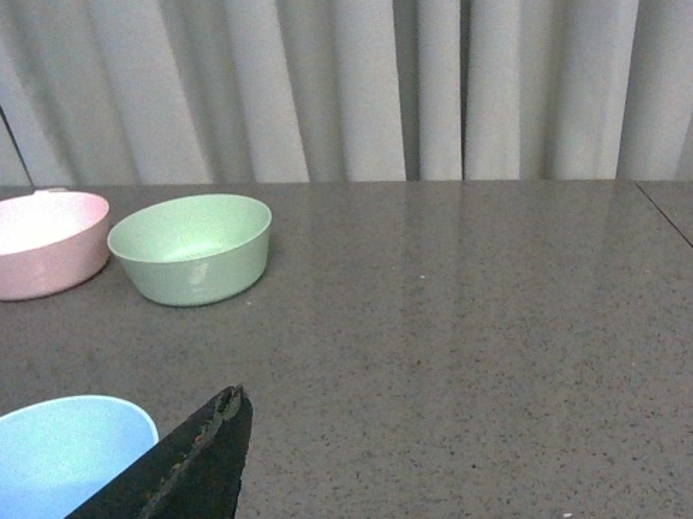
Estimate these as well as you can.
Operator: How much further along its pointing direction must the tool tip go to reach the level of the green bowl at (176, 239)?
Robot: 35.1 centimetres
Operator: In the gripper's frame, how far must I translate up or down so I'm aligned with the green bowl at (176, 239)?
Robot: down: 14.7 centimetres
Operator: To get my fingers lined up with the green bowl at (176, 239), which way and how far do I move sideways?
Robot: left: 21.4 centimetres
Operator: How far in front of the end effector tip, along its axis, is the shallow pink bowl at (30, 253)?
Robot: 27.5 centimetres
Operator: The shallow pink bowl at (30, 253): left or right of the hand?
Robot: left
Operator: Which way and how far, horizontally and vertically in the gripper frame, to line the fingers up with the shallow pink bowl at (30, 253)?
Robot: left: 28.5 centimetres, then down: 12.0 centimetres
